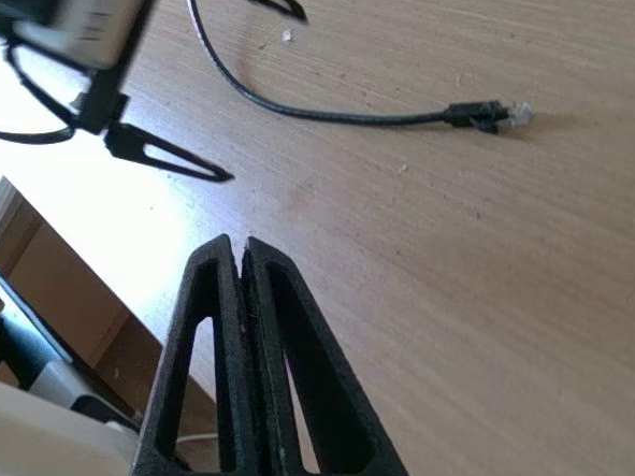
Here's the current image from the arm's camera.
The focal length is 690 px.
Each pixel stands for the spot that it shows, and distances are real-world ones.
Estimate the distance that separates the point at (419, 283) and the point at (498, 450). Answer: About 91 millimetres.
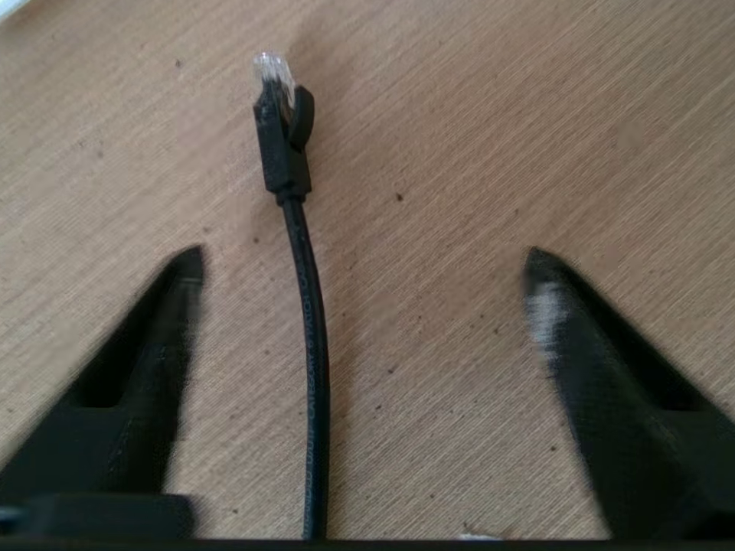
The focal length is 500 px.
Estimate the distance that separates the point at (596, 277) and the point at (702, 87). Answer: About 59 millimetres.
